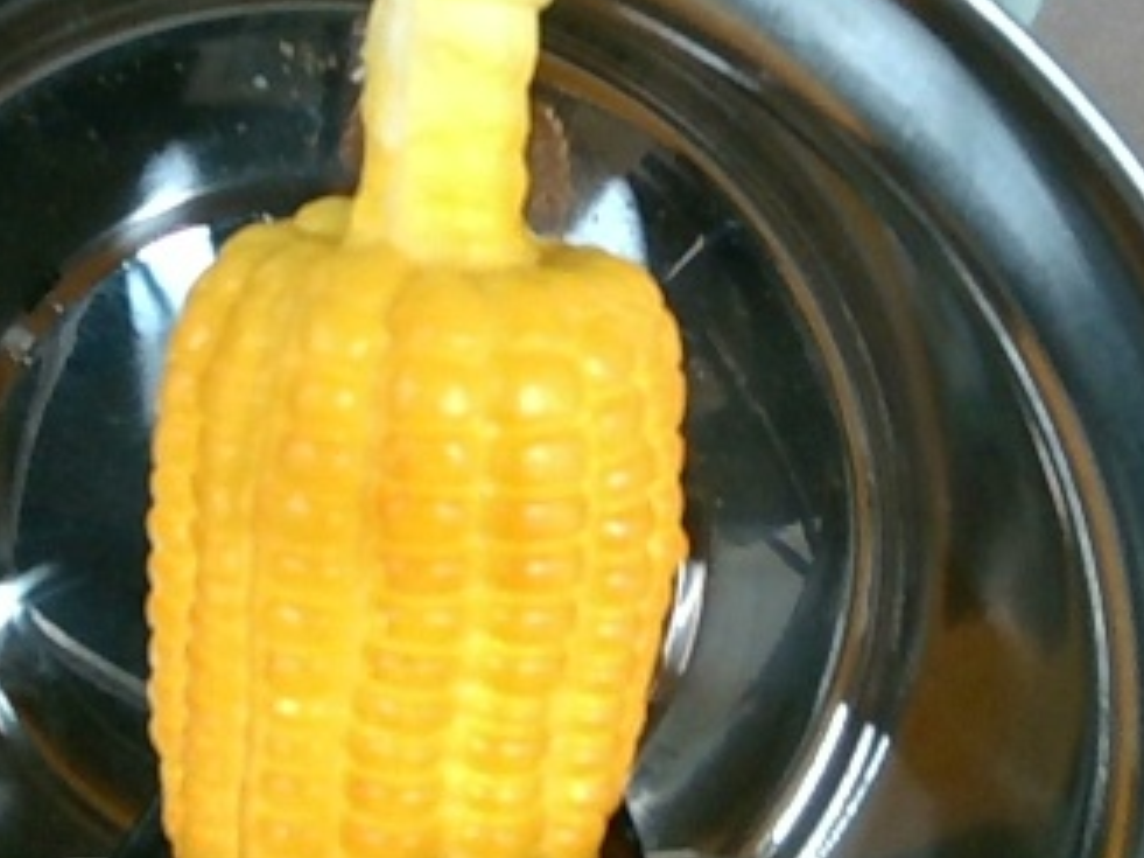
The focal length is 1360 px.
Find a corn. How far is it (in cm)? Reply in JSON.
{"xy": [425, 600], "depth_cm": 11.0}
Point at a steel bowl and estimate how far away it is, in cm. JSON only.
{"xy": [1044, 600], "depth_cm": 17.5}
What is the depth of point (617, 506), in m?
0.11
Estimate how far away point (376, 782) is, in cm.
11.4
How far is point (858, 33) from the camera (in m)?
0.14
